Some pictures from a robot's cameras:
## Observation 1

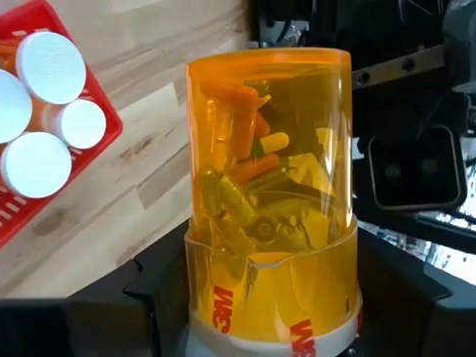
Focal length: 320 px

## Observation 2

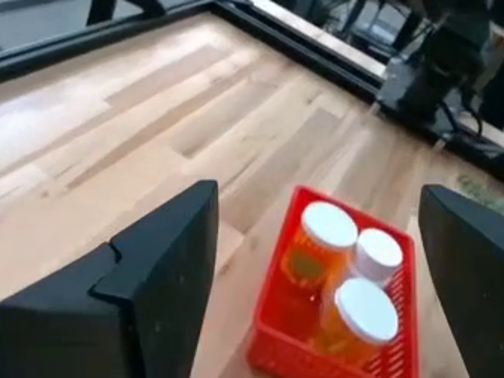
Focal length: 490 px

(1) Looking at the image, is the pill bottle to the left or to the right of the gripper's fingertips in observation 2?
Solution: right
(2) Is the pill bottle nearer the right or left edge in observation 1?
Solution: left
